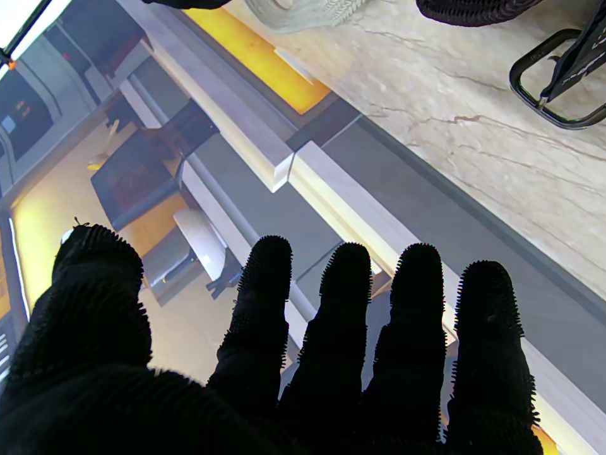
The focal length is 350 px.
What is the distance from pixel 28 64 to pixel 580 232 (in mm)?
1195

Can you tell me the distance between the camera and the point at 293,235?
0.487 metres

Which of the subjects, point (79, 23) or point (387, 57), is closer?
point (387, 57)

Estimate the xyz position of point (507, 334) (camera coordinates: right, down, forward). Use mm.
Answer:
(64, 34, 105)

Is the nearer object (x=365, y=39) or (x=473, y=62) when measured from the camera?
(x=473, y=62)

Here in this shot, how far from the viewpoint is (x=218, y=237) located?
1.719 ft

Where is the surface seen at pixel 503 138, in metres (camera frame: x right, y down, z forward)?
(0.161, -0.071, 0.276)

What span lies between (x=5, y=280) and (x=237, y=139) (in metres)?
0.520

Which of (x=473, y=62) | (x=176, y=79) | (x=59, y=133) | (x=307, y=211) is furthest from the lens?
(x=59, y=133)

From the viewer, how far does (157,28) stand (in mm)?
795

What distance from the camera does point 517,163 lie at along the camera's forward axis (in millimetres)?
286

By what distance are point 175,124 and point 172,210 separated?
0.591ft

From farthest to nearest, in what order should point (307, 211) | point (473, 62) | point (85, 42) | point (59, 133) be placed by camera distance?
point (85, 42), point (59, 133), point (307, 211), point (473, 62)

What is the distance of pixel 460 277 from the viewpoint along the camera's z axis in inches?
15.75

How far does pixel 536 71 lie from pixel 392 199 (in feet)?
0.896

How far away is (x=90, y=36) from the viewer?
34.28 inches

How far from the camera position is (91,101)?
2.542 ft

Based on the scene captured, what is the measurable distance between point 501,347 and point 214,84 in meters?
0.673

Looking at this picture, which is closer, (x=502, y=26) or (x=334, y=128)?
(x=502, y=26)

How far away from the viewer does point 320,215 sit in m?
0.486

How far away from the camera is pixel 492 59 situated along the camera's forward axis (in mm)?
217

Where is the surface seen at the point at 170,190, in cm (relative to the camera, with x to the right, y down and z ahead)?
(-22.4, -6.2, 59.4)

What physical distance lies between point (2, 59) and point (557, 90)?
3.902 ft
